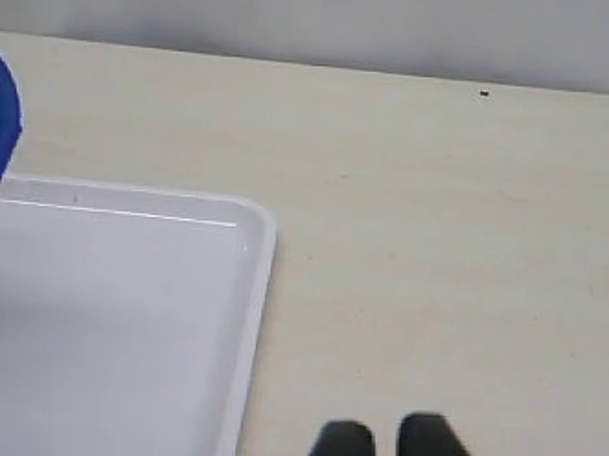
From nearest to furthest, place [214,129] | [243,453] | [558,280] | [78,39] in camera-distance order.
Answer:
[243,453]
[558,280]
[214,129]
[78,39]

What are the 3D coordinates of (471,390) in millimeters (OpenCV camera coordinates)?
(75, 73, 400)

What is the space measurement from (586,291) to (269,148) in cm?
21.3

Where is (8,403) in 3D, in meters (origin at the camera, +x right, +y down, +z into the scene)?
(-0.120, 0.072, 0.374)

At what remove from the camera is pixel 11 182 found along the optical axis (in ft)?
1.637

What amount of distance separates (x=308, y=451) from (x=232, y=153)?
24.4cm

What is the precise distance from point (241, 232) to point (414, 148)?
0.504 feet

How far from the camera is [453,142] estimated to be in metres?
0.600

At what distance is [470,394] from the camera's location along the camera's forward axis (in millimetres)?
398

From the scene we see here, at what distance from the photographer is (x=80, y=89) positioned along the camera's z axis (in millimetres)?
613

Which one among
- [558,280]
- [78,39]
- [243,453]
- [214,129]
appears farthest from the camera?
[78,39]

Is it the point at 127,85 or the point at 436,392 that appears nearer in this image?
the point at 436,392

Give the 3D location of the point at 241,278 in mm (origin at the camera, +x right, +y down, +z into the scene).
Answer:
(-31, 26, 457)

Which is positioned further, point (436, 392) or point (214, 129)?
point (214, 129)

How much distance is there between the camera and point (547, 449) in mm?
374

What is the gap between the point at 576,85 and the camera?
0.676 meters

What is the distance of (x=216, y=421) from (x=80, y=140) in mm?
243

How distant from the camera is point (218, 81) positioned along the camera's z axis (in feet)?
2.113

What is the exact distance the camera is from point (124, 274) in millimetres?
452

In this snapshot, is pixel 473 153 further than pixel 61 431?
Yes

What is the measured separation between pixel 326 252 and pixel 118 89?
22.0cm

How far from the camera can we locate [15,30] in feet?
2.256

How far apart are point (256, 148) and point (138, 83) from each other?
11.3 centimetres
